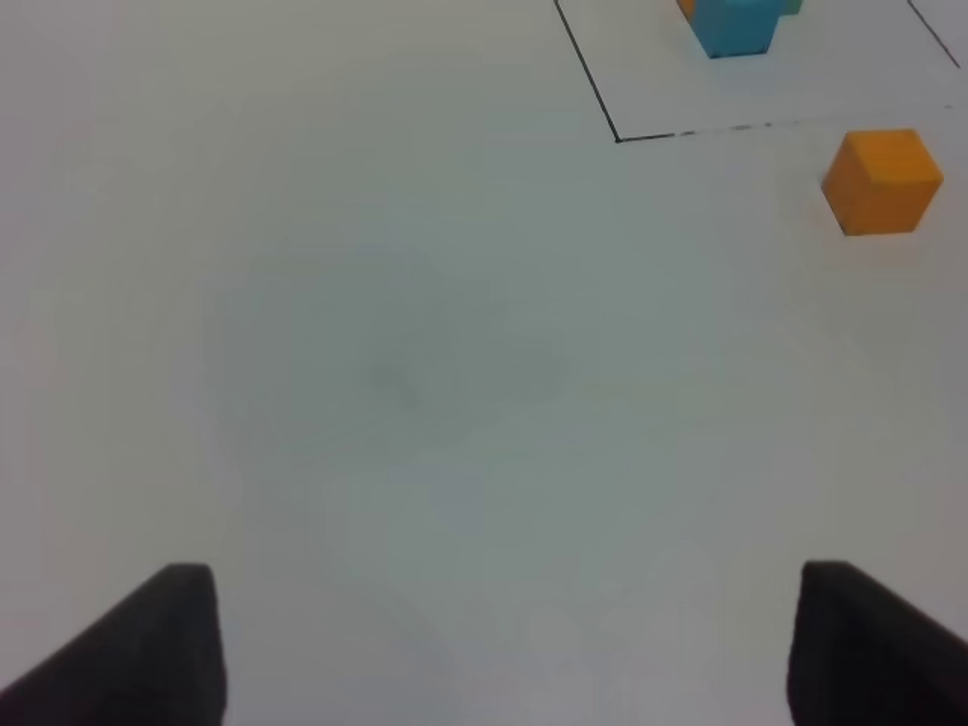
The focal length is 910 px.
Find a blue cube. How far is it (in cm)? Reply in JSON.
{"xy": [728, 26], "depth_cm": 57.2}
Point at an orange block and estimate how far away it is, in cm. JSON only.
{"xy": [882, 182], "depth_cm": 47.2}
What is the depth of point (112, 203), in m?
0.48
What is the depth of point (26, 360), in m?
0.42
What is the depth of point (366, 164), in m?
0.51
